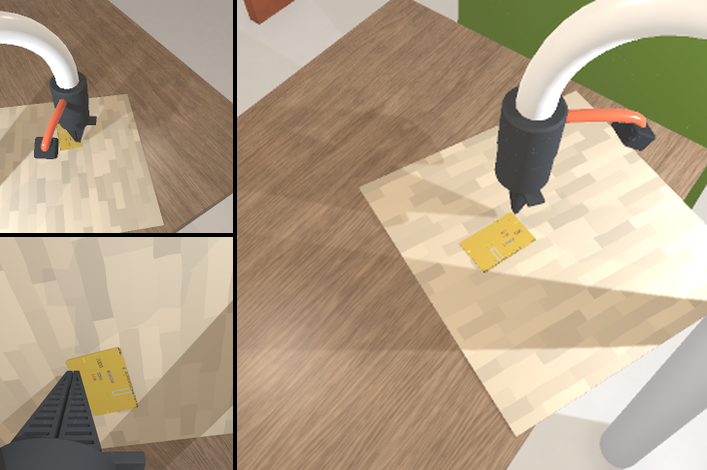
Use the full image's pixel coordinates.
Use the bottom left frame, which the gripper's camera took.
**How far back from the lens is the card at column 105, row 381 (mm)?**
Around 198 mm

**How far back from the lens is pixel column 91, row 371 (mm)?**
Around 190 mm

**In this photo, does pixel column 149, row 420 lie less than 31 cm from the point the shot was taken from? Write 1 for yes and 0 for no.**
1

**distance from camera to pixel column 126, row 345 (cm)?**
Around 17.6 cm

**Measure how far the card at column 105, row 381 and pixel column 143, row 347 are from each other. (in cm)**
Around 5.3 cm

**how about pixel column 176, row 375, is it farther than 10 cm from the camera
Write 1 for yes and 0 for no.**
1

